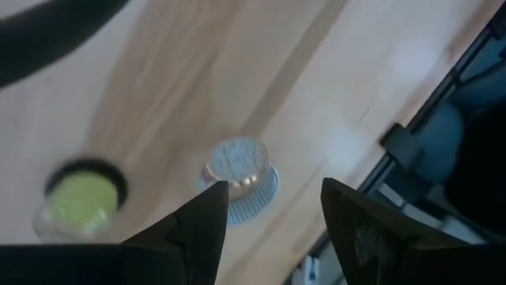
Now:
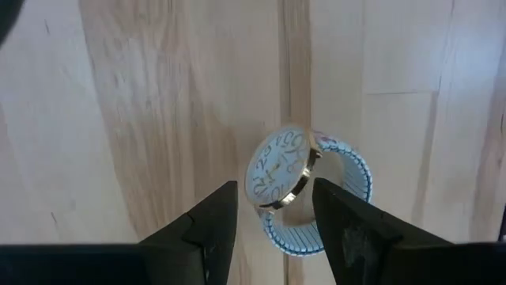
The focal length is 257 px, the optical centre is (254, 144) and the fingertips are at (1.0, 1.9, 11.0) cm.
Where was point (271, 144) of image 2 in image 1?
[236, 143]
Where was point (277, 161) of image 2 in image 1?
[238, 157]
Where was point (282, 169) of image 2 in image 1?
[240, 164]
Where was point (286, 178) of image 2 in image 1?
[241, 171]
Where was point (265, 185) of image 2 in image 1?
[222, 166]
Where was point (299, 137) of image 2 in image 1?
[259, 151]
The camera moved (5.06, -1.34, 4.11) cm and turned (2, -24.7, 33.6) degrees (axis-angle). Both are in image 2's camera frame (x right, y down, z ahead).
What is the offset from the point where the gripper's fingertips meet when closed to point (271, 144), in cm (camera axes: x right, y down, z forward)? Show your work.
Match in image 1: (236, 143)
Lens distortion: small
Without the rotation = (236, 143) rotated by (-2, 24.7, -33.6) degrees = (350, 129)
Shift in x = 350 - 271 = 79 px
Pixels from centre = 350 - 254 = 96 px
Depth = (focal length * move right - pixels from centre * move ahead) / shift = (257 * 5.06 - 96 * 4.11) / 79 = (1300.42 - 394.56) / 79 = 905.86 / 79 = 11.5 cm
Right of the camera = (x - centre x) * depth / focal length = (271 - 254) * 11.5 / 257 = 0.8 cm
Down from the camera = (y - centre y) * depth / focal length = (144 - 144) * 11.5 / 257 = 0.0 cm
Offset = (right, down, depth) - fingertips = (0.8, 0.0, 11.5) - (1.0, 1.9, 11.0) = (-0.2, -1.9, 0.5) cm
Between the fingers? maybe
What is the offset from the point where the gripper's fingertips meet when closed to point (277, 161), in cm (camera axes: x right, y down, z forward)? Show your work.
Match in image 1: (238, 157)
Lens distortion: small
Without the rotation = (238, 157) rotated by (-2, 24.7, -33.6) degrees = (360, 140)
Shift in x = 360 - 277 = 83 px
Pixels from centre = 360 - 254 = 106 px
Depth = (focal length * move right - pixels from centre * move ahead) / shift = (257 * 5.06 - 106 * 4.11) / 83 = (1300.42 - 435.66) / 83 = 864.76 / 83 = 10.4 cm
Right of the camera = (x - centre x) * depth / focal length = (277 - 254) * 10.4 / 257 = 0.9 cm
Down from the camera = (y - centre y) * depth / focal length = (161 - 144) * 10.4 / 257 = 0.7 cm
Offset = (right, down, depth) - fingertips = (0.9, 0.7, 10.4) - (1.0, 1.9, 11.0) = (-0.1, -1.2, -0.6) cm
Between the fingers? maybe
